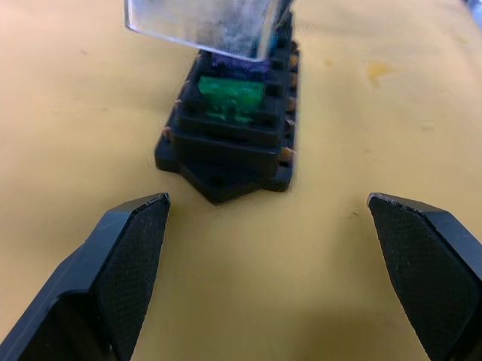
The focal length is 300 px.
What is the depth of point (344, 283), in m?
0.10
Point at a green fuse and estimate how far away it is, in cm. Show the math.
Location: (235, 98)
Edges: (205, 97), (260, 104)
Size in pixels = √((260 − 205)² + (104 − 97)²) = 55 px
Actual size ≈ 1.9 cm
Distance from the camera = focal length × actual size / size in pixels = 300 × 1.9 / 55 = 10.4 cm
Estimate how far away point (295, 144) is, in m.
0.13
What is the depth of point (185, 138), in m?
0.10
